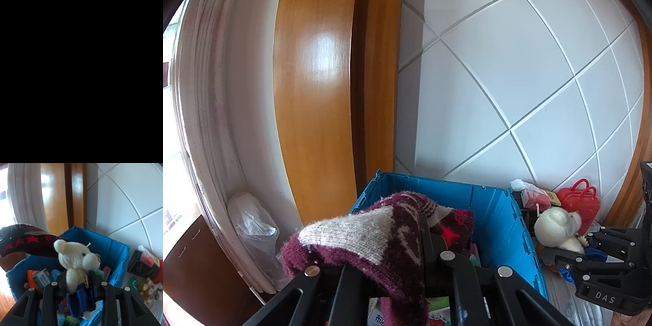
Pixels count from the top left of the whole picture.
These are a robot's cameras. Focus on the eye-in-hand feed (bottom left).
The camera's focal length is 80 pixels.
**Question:** If I'm looking through this camera, how far away is the green box located at (42, 278) (cm)? Roughly is fine. Spell it out.
**Answer:** thirty centimetres

**Question:** Judging from the image, how far is the green box located at (42, 278) from the cream teddy bear located at (77, 258) (cm)? Roughly is fine. Spell it out.
**Answer:** thirty centimetres

**Question:** What depth does the camera see the spot at pixel (125, 192) at (cm)? Roughly is fine. Spell it out.
**Answer:** thirty-eight centimetres

**Question:** Is the camera more than 7 centimetres away from the cream teddy bear located at (77, 258)? True or false?
**Answer:** true

**Question:** So how far away from us is the spot at pixel (83, 262) in this picture (cm)? Roughly is fine. Spell it out.
**Answer:** nine centimetres

**Question:** Which one's nearer, the spot at pixel (44, 206) or the spot at pixel (68, 190)?
**Answer:** the spot at pixel (68, 190)

**Question:** At what distance from the camera does the spot at pixel (132, 220) appear (cm)? Roughly is fine. Spell it out.
**Answer:** forty-seven centimetres

**Question:** What distance is the spot at pixel (130, 197) from the camera at (cm)? Roughly is fine. Spell it out.
**Answer:** thirty-eight centimetres

